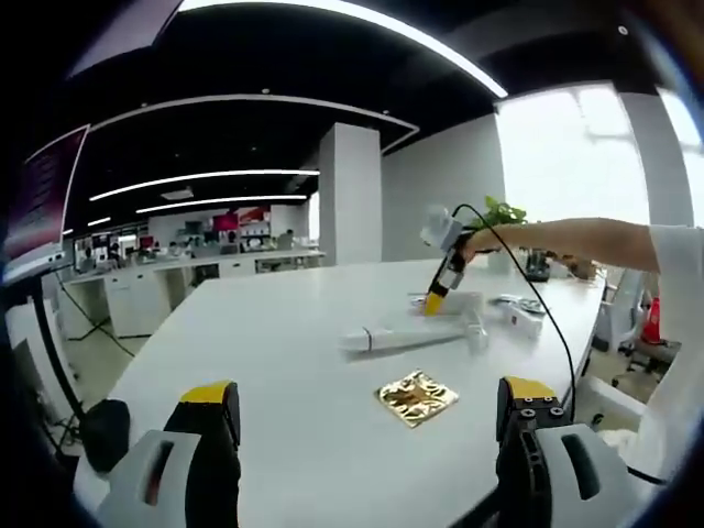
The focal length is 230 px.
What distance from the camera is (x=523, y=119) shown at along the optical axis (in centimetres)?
167.7

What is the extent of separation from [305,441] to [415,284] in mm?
669

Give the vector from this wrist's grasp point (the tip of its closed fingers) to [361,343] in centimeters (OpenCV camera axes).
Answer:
(-0.1, 4.0, 18.5)

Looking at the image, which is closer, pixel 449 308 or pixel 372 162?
pixel 449 308

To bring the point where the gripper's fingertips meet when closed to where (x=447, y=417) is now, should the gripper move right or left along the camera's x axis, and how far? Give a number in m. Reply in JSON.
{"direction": "right", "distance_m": 0.080}

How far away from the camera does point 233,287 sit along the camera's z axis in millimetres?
775

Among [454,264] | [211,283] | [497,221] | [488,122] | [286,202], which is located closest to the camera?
[454,264]

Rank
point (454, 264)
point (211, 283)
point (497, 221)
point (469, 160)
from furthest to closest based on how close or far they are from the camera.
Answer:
point (469, 160) → point (497, 221) → point (211, 283) → point (454, 264)

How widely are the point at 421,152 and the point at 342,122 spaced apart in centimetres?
132.2

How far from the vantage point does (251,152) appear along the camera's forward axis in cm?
349.9

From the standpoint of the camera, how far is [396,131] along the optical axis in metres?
3.185

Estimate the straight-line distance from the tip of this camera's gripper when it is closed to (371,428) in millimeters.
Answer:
96

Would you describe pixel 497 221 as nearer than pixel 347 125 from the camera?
Yes

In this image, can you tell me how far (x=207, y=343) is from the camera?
32.2cm

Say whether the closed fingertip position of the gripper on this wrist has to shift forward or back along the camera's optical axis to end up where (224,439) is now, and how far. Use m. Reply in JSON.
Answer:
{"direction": "back", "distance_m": 0.068}

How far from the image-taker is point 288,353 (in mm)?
312

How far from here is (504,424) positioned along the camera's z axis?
0.229ft

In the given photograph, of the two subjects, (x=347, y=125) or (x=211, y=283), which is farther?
(x=347, y=125)

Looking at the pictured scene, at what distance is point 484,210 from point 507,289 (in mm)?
2205

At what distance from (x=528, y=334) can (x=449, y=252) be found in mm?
212

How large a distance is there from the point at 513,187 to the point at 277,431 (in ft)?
9.168

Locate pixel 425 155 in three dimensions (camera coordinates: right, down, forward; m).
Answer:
(0.964, -1.907, 3.206)

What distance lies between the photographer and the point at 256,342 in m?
0.342

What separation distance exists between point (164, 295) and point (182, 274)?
0.605m

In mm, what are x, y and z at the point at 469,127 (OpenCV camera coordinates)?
(1384, -1972, 2357)

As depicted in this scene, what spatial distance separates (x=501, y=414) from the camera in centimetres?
8.0

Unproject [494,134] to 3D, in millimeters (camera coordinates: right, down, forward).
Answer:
(1555, -1696, 2060)
